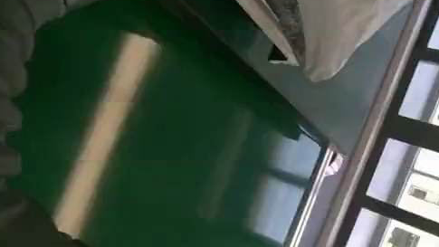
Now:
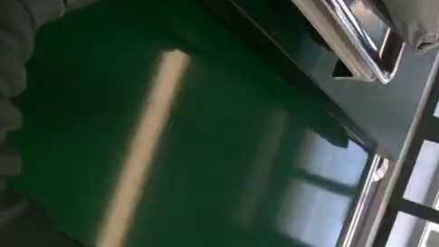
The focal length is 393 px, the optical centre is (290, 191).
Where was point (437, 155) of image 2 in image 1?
[402, 154]
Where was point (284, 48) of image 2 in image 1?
[216, 29]
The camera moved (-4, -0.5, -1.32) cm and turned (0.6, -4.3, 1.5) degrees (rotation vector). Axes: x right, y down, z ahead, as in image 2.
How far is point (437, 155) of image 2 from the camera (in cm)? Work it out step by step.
In image 1: (402, 154)
Lens distortion: small
With the camera's turn undone = (402, 154) rotated by (-0.6, 4.3, -1.5) degrees = (434, 154)
Disparity in x = 434 − 437 = -3 px, too small to triangulate
Depth ≈ 341.5 cm
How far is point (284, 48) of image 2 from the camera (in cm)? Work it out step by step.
In image 1: (216, 29)
Lens distortion: small
With the camera's turn undone = (216, 29) rotated by (-0.6, 4.3, -1.5) degrees = (242, 37)
Disparity in x = 242 − 284 = -42 px
Pixels from centre = 242 − 290 = -48 px
Depth = (focal length × move right − pixels from centre × move ahead) ÷ disparity = (393 × (-4) − (-48) × (-1.32)) ÷ (-42) = (-1572 − 63.36) ÷ (-42) = -1635.36 ÷ (-42) = 38.9 cm
